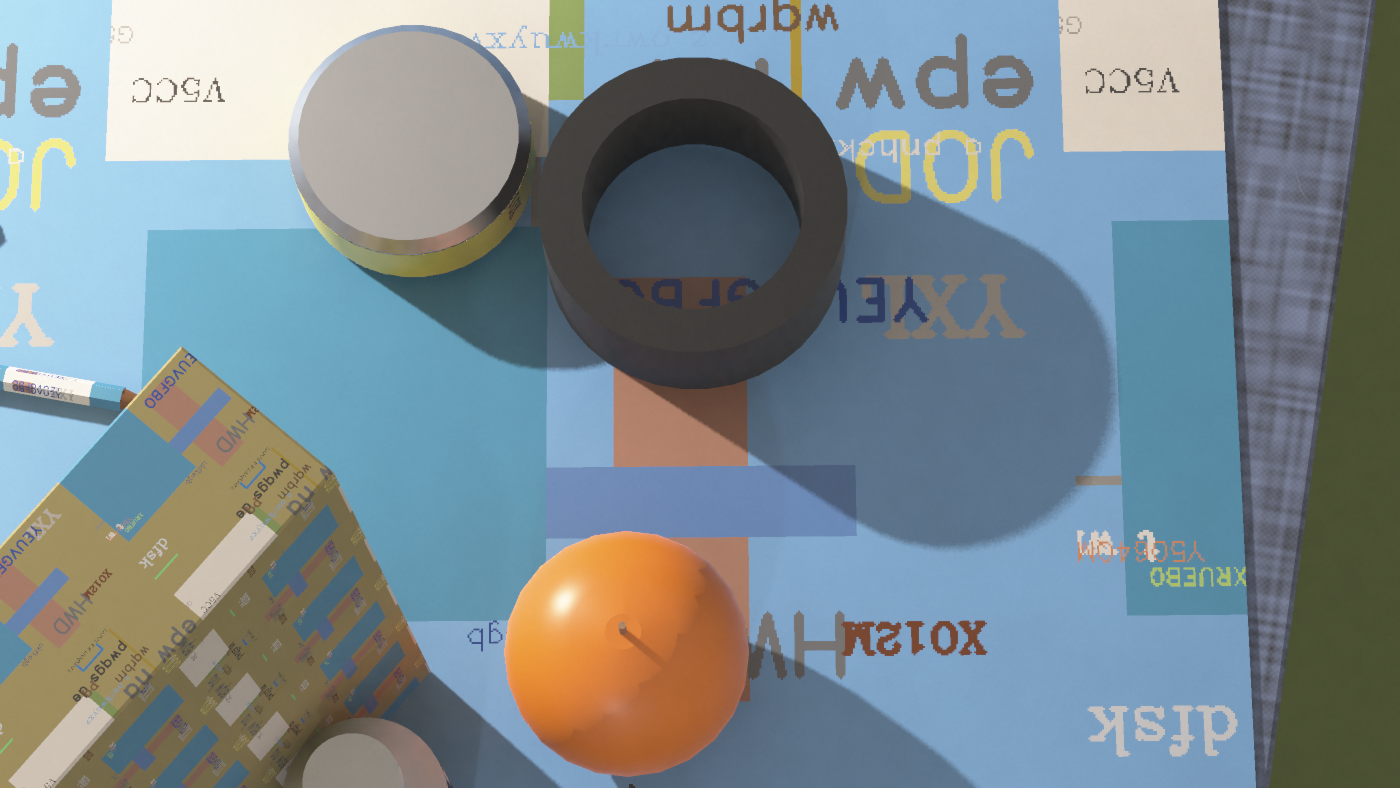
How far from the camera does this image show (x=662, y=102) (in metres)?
1.18

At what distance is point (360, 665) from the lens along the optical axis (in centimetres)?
107.5

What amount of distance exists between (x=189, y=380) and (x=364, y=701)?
238 mm

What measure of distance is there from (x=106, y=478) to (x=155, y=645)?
47 millimetres

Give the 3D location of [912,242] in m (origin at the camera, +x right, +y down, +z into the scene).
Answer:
(0.075, -0.054, 1.210)

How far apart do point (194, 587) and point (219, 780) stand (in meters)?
0.15

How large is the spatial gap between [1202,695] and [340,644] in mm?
312

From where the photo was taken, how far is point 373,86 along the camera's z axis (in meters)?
1.19

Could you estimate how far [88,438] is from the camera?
119.5 centimetres

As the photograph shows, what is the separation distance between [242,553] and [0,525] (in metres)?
0.32

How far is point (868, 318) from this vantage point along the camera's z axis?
1.20 metres

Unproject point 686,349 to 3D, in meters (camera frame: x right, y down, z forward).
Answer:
(-0.005, -0.015, 1.151)

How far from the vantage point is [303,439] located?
47.02 inches

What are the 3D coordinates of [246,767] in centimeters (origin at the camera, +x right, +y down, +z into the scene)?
(-13.8, 11.4, 103.9)

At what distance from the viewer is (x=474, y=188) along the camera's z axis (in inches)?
46.49

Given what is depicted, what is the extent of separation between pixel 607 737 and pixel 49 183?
29.9 cm

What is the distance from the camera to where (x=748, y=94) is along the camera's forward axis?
1.18 m

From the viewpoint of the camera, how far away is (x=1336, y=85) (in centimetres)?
122.6
